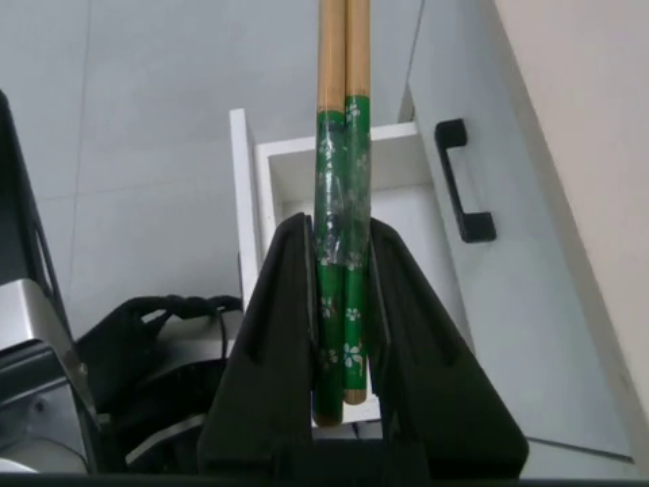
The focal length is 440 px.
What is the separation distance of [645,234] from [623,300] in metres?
0.04

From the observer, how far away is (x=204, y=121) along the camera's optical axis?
107.4 centimetres

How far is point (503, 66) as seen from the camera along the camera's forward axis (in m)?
0.24

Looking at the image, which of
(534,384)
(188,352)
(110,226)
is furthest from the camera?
(110,226)

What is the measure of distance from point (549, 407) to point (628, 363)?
0.09 meters

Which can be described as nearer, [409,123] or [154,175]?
[409,123]

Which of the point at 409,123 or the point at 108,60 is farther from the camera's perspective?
the point at 108,60

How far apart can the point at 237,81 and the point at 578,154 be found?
1010 millimetres

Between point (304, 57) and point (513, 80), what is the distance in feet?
3.10

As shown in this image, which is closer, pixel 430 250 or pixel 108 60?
pixel 430 250

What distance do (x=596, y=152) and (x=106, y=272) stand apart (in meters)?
1.03

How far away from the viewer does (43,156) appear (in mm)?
1107

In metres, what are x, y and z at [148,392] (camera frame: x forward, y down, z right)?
(0.713, 0.248, -0.294)

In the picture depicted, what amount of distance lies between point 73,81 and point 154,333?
33.35 inches

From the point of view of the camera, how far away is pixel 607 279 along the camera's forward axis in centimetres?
19.0

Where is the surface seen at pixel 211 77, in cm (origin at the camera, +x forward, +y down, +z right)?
(110.8, -42.8, -29.1)

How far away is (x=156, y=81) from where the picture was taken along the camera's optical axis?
3.696ft

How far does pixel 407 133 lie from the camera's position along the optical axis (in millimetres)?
511

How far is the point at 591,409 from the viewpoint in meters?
0.21

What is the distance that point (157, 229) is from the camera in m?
1.02

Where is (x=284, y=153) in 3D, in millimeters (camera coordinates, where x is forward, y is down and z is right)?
(515, -107, -48)

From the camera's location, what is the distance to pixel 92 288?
1001mm

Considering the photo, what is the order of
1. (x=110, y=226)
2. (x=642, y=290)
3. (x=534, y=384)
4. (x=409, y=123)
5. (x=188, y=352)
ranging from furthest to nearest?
(x=110, y=226) > (x=188, y=352) > (x=409, y=123) > (x=534, y=384) > (x=642, y=290)
